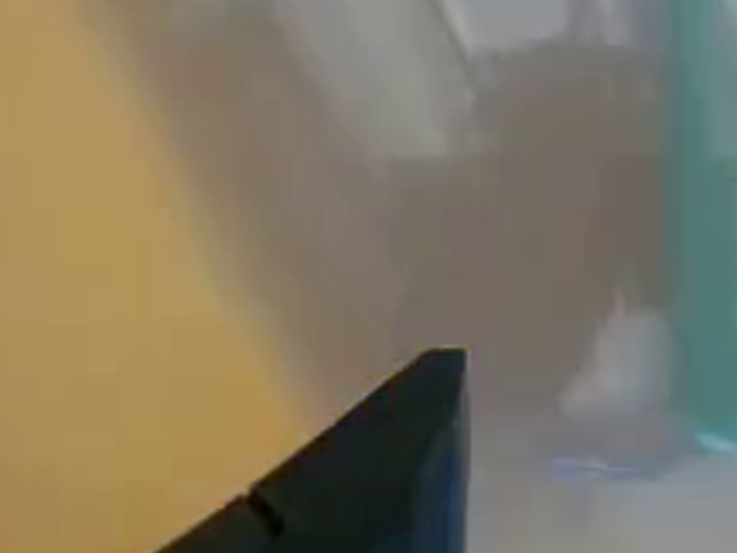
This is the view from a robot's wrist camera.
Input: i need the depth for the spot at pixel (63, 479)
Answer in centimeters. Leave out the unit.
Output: 25.4
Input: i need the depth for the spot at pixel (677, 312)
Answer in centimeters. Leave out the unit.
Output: 23.0
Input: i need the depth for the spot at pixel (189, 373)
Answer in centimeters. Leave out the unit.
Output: 24.6
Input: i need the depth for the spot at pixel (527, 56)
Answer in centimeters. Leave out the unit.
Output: 22.7
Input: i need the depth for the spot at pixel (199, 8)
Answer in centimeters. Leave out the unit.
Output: 23.5
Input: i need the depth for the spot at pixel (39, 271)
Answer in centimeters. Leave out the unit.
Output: 24.8
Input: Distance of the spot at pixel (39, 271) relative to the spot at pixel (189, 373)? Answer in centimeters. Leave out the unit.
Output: 3.8
